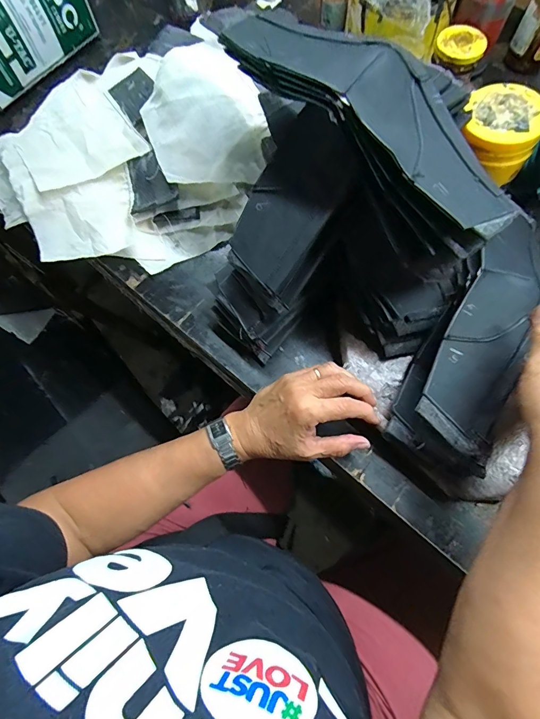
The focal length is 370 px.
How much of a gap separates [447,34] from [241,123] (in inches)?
10.71

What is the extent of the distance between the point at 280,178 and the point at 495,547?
0.37m

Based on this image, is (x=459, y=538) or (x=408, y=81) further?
(x=459, y=538)

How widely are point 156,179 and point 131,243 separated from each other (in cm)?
9.0

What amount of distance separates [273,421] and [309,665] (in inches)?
7.31

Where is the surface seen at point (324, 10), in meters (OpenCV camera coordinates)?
(0.083, -0.533, 0.563)

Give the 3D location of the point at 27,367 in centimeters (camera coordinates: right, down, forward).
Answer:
(-46.3, 1.6, 70.5)

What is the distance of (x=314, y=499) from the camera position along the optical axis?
104.2cm

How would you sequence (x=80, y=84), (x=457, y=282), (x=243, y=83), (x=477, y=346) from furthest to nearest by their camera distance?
(x=80, y=84) > (x=243, y=83) > (x=457, y=282) > (x=477, y=346)

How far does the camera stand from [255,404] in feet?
1.30

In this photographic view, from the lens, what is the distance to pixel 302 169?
0.35 meters

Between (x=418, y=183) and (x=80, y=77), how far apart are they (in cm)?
56.3

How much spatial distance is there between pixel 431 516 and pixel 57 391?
2.186ft

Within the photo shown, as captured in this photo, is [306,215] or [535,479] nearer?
[535,479]

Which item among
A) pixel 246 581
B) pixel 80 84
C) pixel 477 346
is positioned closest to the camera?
pixel 246 581

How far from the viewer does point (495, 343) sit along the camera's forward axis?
349 millimetres

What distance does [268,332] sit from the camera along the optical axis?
414 millimetres

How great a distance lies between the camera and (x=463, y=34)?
0.45 meters

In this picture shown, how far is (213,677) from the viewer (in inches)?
8.99

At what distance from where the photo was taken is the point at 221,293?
0.42m

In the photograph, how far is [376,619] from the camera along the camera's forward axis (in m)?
0.46

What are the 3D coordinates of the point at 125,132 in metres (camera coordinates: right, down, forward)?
(-0.206, -0.323, 0.524)

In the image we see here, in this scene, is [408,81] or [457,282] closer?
[408,81]
